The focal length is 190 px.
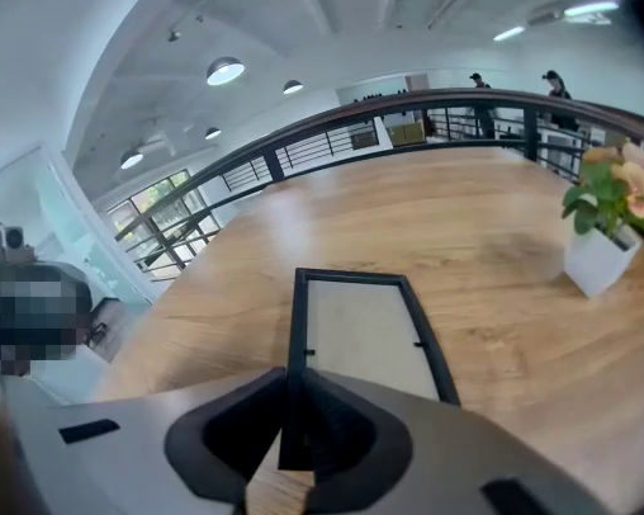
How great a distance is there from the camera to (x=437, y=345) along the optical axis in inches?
5.21

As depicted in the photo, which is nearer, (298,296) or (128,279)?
(298,296)

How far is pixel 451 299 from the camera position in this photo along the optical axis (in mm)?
168

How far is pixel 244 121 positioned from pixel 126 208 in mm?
4052

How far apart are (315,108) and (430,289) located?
6.060m

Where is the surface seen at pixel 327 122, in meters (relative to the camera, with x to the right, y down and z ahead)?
(0.040, -0.580, 0.750)

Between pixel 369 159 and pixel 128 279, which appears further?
pixel 128 279

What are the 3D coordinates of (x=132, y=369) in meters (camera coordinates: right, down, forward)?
(-0.285, 0.169, 0.176)

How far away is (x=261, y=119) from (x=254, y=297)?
20.702 feet

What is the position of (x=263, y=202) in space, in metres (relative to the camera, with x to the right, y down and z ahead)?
(-0.200, -0.195, 0.634)

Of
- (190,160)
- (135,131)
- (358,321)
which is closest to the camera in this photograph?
(358,321)

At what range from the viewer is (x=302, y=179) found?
2.405 feet

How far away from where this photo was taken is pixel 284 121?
4845mm

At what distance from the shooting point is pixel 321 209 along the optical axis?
1.378 feet

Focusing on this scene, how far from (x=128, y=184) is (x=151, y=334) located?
4.933 metres

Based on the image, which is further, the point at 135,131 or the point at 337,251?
the point at 135,131

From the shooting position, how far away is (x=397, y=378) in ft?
0.386

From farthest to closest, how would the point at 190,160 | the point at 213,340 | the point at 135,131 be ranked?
the point at 190,160
the point at 135,131
the point at 213,340

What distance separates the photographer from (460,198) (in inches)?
12.44

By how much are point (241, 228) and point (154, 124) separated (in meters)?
4.898

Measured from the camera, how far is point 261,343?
0.181 m

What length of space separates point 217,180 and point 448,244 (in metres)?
6.976

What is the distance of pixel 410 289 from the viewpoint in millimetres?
165
